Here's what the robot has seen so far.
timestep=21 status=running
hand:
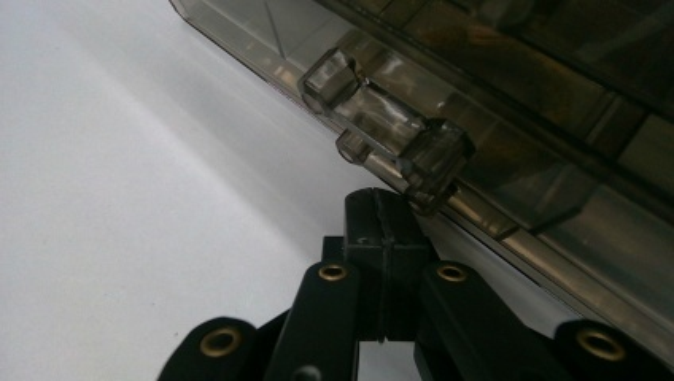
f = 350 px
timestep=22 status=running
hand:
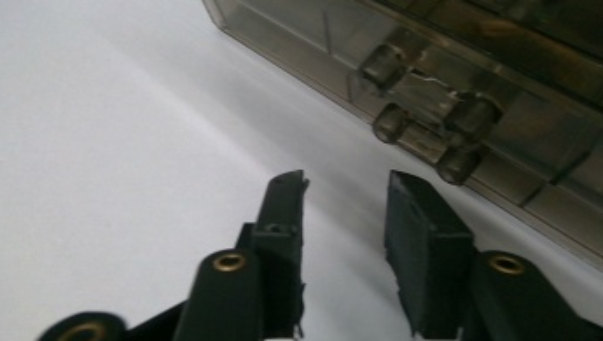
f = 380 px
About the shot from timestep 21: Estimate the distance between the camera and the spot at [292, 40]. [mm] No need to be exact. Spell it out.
Eighty-seven millimetres.

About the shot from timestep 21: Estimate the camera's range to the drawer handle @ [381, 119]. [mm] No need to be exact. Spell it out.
Sixty-eight millimetres.

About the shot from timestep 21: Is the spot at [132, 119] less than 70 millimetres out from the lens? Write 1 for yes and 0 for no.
0

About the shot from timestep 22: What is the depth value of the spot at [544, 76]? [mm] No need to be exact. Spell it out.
Seventy-four millimetres.

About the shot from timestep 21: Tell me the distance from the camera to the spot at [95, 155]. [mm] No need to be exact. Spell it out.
One hundred thirty-four millimetres.

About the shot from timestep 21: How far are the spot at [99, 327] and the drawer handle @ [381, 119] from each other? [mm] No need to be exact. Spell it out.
One hundred fifteen millimetres.

